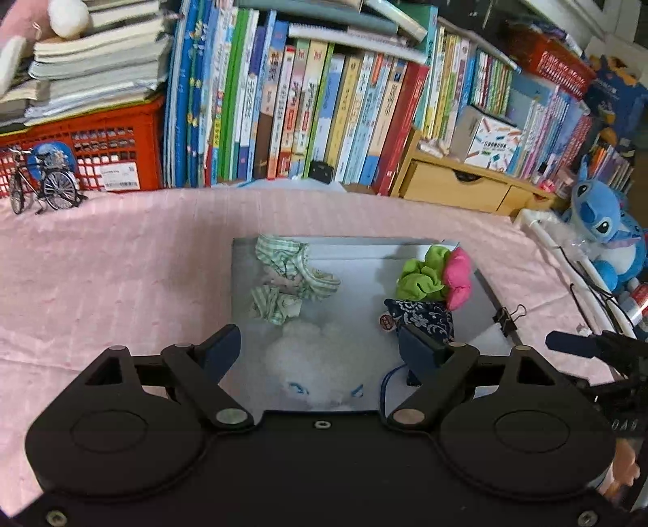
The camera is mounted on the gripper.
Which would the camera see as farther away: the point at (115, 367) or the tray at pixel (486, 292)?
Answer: The tray at pixel (486, 292) is the more distant one.
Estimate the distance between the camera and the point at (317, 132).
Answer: The camera is 44.5 centimeters from the point at (317, 132).
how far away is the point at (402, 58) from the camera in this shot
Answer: The camera is 36.4 centimeters from the point at (402, 58).
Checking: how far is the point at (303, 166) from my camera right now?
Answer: Depth: 47.2 centimeters.
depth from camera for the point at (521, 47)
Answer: The point at (521, 47) sits about 40.8 centimeters away.
